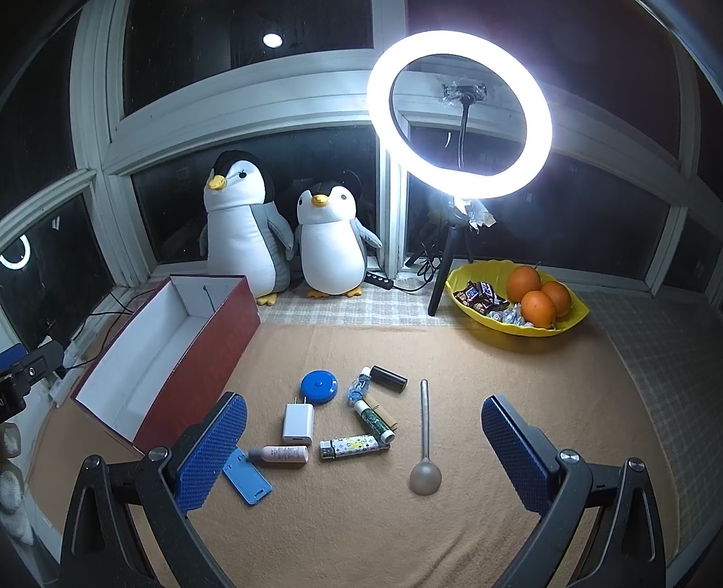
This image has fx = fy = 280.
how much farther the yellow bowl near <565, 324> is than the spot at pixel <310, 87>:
8.9 centimetres
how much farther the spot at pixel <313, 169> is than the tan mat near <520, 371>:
11.7 centimetres
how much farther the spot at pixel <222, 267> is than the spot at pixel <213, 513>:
25.2 centimetres
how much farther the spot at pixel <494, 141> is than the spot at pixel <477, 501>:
17.3 centimetres
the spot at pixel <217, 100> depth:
34.8 centimetres
